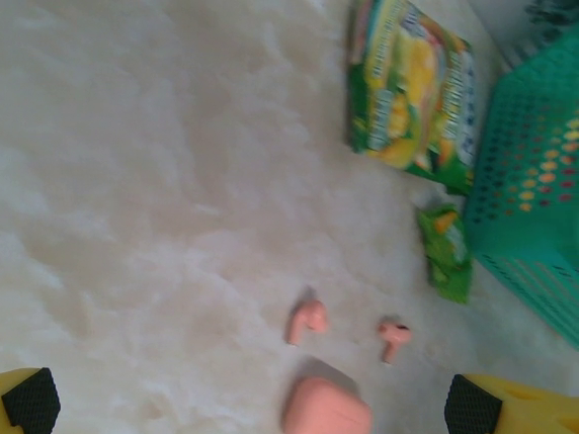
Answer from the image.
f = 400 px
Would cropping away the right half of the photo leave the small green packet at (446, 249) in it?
no
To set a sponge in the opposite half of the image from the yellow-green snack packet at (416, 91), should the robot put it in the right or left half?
left
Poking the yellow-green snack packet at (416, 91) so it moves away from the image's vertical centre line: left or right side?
left
